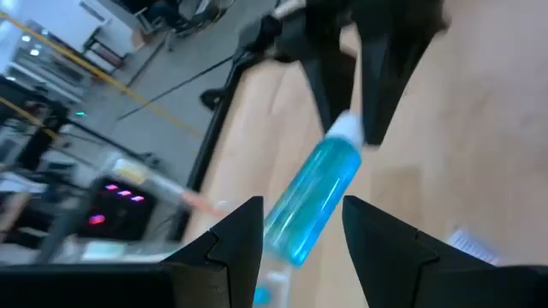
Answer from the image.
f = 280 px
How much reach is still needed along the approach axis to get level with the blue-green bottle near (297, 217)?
Roughly 0.008 m ahead of the tips.
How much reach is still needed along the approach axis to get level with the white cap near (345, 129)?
Roughly 0.050 m ahead of the tips.
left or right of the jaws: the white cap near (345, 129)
Going by the photo, right.
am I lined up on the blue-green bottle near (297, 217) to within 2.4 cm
Yes
